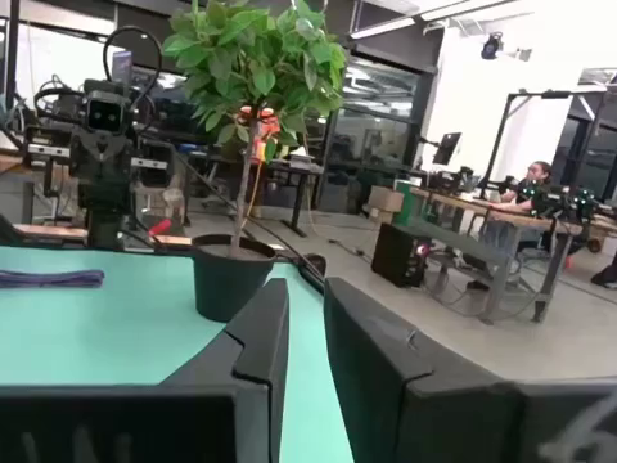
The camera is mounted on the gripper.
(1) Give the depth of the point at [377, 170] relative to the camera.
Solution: 16.9 feet
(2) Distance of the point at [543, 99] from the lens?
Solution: 12.0 feet
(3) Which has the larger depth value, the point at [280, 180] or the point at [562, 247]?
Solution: The point at [280, 180]
